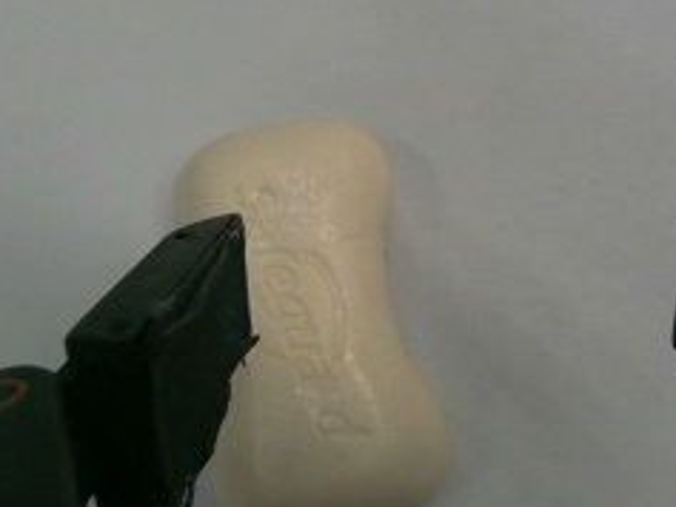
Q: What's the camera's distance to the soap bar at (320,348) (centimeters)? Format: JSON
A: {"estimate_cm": 12.9}
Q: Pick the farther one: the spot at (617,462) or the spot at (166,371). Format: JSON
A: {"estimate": "spot at (617,462)"}
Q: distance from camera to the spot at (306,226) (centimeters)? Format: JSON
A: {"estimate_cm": 13.5}
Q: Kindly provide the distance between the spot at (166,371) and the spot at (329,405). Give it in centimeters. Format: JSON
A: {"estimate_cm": 6.0}
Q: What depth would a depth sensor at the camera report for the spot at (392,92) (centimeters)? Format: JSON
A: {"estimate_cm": 17.3}
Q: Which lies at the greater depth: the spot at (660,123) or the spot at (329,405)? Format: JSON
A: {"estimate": "spot at (660,123)"}
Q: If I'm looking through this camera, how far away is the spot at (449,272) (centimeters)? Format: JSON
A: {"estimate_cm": 16.2}
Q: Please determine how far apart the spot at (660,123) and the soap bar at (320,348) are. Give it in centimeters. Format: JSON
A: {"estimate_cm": 11.5}
